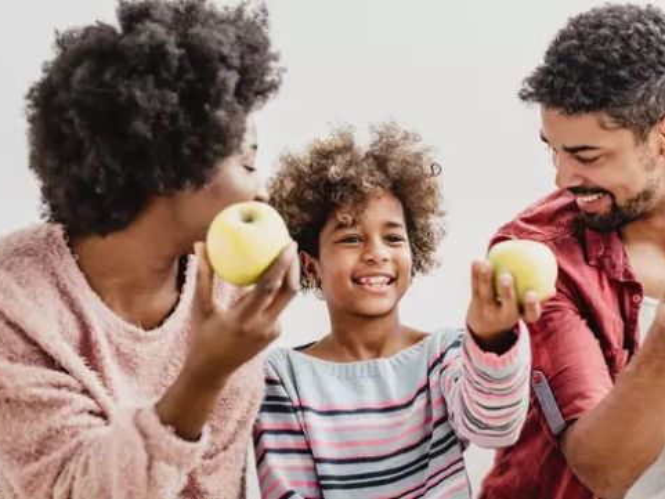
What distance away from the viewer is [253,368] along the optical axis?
1.31 m

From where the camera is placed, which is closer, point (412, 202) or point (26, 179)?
point (412, 202)

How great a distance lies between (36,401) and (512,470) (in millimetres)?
747

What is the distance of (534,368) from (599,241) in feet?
0.72

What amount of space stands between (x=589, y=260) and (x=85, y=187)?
0.73 meters

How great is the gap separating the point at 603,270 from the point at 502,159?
0.65m

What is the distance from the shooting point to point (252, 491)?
1.87 metres

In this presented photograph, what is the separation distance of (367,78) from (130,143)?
95 cm

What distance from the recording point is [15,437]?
109cm

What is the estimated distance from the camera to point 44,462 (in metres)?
1.07

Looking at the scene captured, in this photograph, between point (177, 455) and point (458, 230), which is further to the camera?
point (458, 230)

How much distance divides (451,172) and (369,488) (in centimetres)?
86

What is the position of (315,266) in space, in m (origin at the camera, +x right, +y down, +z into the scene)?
(-0.03, 0.03, 1.55)

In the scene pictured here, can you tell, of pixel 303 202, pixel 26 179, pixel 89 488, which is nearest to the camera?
pixel 89 488

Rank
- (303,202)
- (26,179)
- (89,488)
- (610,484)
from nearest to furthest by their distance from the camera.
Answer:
(89,488), (610,484), (303,202), (26,179)

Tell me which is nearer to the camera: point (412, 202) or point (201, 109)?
point (201, 109)

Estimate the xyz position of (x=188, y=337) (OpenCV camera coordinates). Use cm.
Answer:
(-18, 11, 125)

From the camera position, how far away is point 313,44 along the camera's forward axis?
6.39 ft

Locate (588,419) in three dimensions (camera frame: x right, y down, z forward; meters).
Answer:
(0.33, 0.22, 1.27)

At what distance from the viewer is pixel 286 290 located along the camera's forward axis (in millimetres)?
1011

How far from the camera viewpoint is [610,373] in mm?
1415

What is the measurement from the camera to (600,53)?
1420 millimetres

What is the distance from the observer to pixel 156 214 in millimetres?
1144
